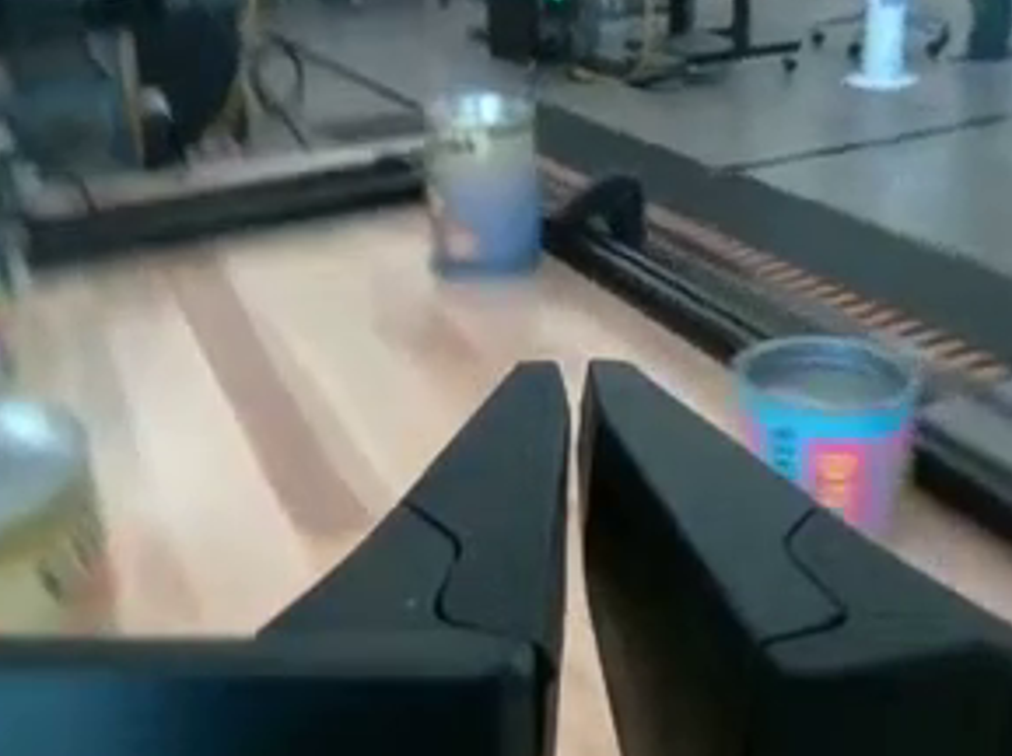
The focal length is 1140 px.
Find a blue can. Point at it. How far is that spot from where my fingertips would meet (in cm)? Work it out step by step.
Where the fingertips would meet: pixel (571, 418), depth ≈ 10.9 cm
Blue can: pixel (488, 194), depth ≈ 65.7 cm
Ahead = object depth − fingertip depth = 65.7 − 10.9 = 54.8 cm
Right of the fingertips ≈ 0.5 cm
Down from the fingertips ≈ -3.6 cm
Distance = √(ahead² + right² + down²) = √(54.8² + 0.5² + (-3.6)²) = 54.9 cm
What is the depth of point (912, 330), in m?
2.481
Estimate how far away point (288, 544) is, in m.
0.429
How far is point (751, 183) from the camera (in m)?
3.562
